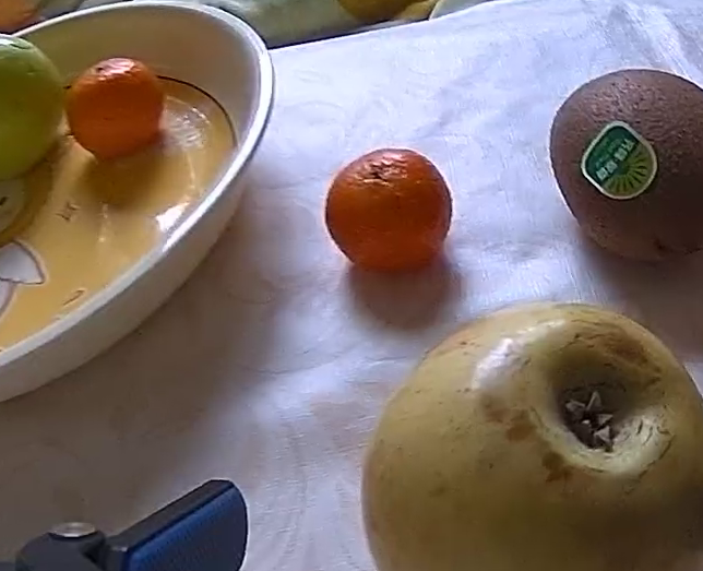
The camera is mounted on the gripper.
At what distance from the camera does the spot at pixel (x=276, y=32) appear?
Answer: 68.1cm
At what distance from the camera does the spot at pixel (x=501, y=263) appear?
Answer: 22.5cm
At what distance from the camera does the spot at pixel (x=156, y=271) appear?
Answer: 20.5cm
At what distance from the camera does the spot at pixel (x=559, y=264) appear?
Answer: 22.0cm
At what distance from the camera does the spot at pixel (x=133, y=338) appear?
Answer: 23.2cm
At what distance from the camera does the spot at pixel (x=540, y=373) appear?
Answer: 12.5cm
